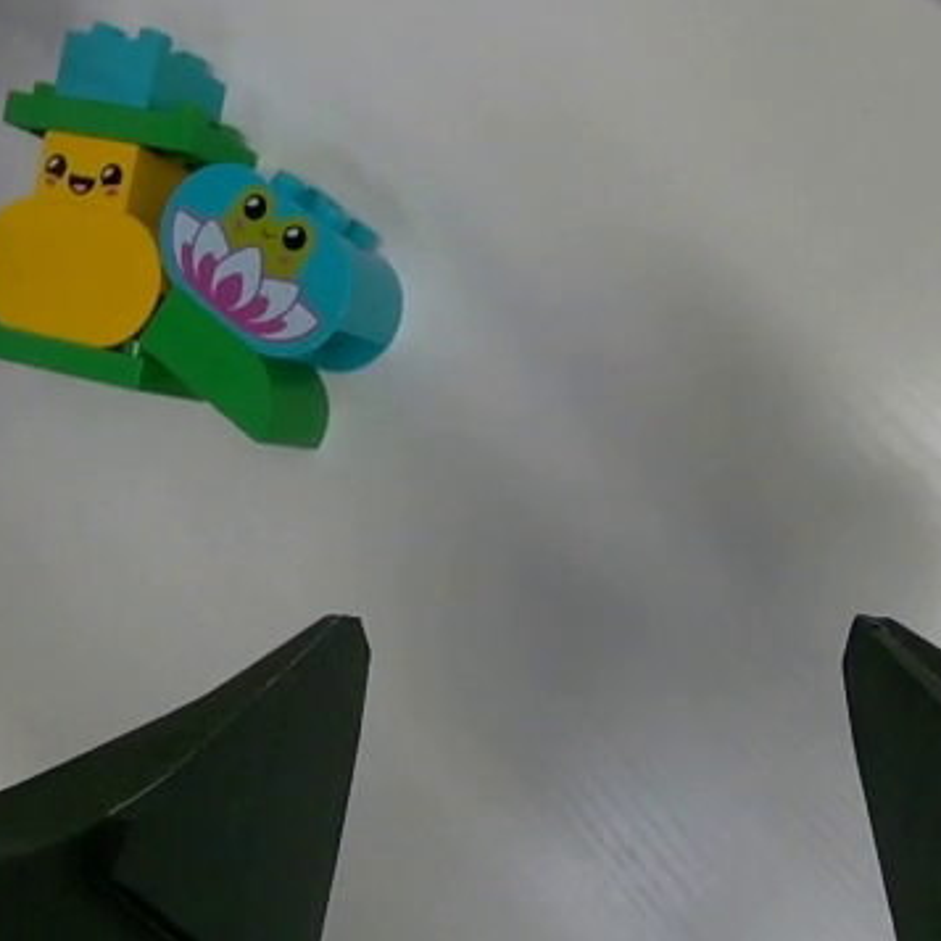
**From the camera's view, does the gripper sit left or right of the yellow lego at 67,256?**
right

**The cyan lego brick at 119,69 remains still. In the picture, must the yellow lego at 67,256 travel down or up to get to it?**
up

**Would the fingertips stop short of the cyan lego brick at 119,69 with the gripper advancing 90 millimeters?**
Yes.

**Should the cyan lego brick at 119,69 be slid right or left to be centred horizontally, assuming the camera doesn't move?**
right

